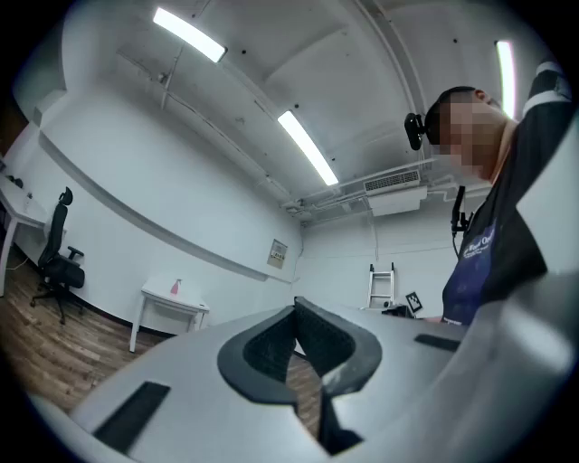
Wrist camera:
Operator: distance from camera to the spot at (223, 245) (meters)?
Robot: 2.041 m.
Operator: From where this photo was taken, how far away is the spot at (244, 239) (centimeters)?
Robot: 235.3 cm.
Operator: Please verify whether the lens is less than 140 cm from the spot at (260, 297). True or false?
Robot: False.
